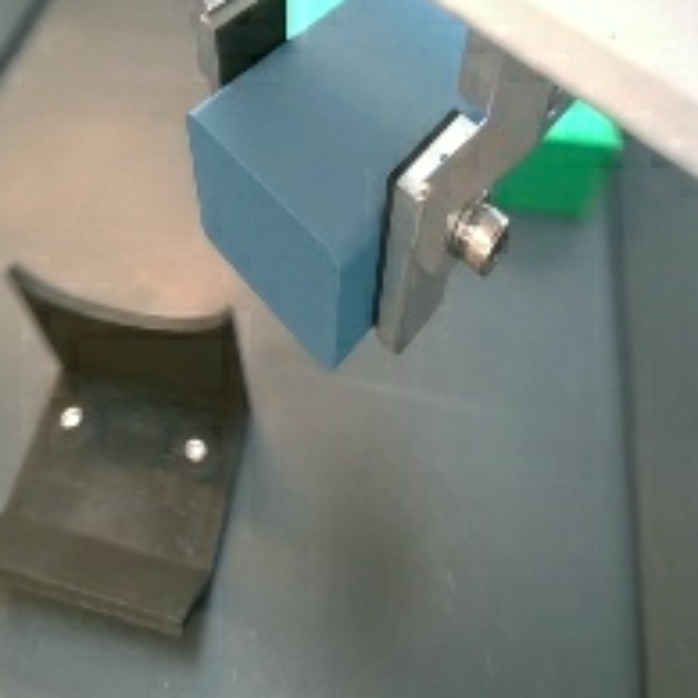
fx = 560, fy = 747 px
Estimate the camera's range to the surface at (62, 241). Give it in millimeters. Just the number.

374

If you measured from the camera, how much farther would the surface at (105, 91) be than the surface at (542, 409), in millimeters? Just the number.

114

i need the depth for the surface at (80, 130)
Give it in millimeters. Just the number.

420

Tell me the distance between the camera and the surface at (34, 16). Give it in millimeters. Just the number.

484

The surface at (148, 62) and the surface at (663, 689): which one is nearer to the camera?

surface at (663, 689)

